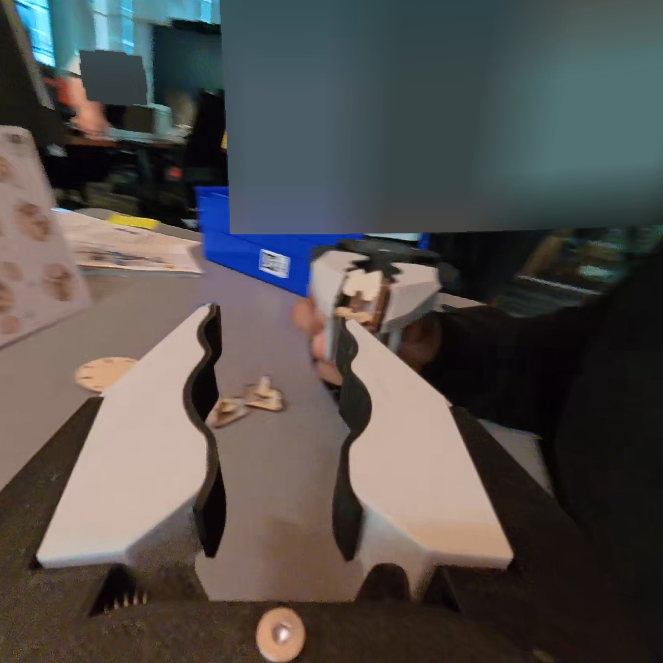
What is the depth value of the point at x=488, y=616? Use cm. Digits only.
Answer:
5.6
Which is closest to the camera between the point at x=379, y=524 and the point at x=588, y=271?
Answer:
point at x=379, y=524
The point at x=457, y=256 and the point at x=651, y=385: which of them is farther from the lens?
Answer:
point at x=457, y=256
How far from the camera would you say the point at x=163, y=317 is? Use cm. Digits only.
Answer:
42.3
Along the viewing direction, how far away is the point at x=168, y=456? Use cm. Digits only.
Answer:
7.5
